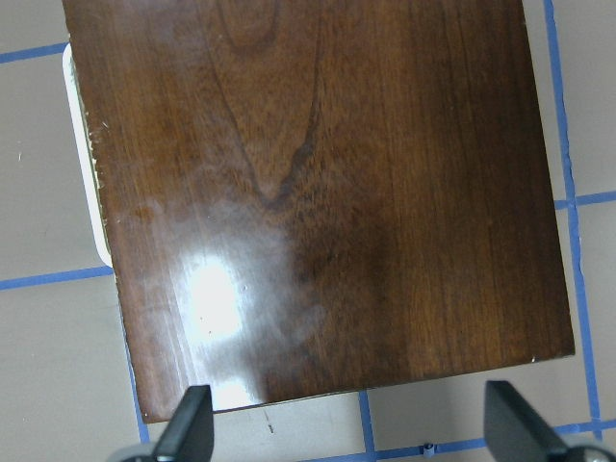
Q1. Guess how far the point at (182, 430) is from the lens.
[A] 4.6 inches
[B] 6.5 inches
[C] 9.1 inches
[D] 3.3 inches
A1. [A] 4.6 inches

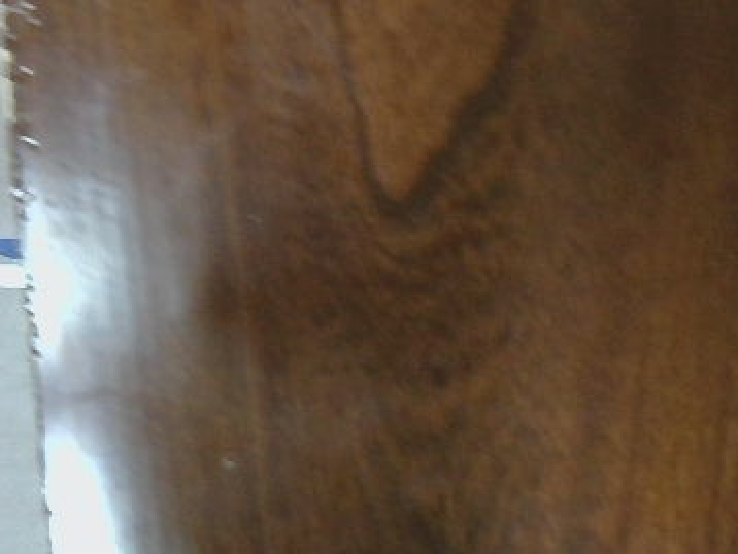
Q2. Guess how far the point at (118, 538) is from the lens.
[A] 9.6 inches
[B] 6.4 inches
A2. [B] 6.4 inches

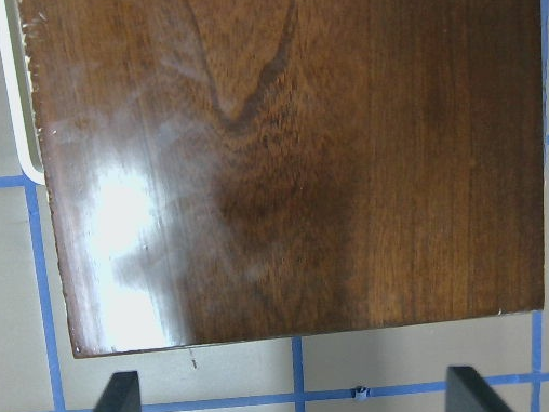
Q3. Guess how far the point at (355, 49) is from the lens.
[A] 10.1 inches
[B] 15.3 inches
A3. [A] 10.1 inches

